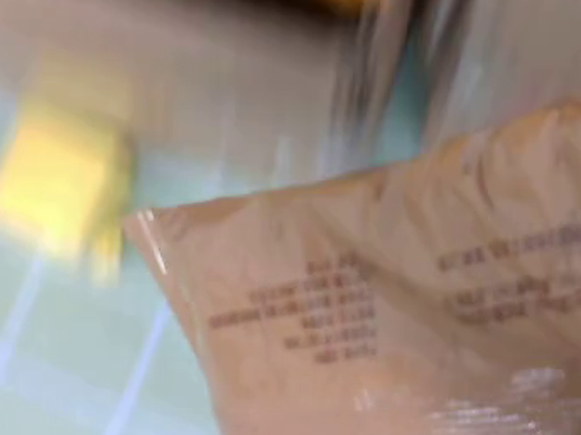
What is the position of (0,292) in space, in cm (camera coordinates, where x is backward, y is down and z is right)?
(-36.6, 2.7, -10.2)

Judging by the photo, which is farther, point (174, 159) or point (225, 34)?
point (174, 159)

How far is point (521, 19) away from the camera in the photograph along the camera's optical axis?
0.23 metres

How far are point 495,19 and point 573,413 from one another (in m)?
0.11

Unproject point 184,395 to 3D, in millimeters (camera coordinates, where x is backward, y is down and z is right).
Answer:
(-362, 63, -37)

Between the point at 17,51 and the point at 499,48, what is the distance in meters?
0.14

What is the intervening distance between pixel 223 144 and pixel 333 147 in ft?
0.15

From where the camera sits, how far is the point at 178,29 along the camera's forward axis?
0.25 metres

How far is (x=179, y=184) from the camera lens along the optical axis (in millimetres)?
361

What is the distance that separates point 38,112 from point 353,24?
142 millimetres

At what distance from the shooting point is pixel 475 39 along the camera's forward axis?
0.24 metres

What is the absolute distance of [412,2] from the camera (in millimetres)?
243

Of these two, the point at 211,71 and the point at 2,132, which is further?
the point at 2,132

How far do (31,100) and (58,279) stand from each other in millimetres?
66

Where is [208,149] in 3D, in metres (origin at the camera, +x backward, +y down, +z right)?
(-0.336, -0.023, -0.027)

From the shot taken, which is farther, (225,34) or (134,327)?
(134,327)

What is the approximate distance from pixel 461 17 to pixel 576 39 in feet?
0.09

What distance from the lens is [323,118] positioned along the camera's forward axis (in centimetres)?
27.3

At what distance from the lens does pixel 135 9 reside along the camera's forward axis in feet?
0.80

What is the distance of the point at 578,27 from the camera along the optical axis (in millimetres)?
221

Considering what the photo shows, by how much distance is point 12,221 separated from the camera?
0.34 meters
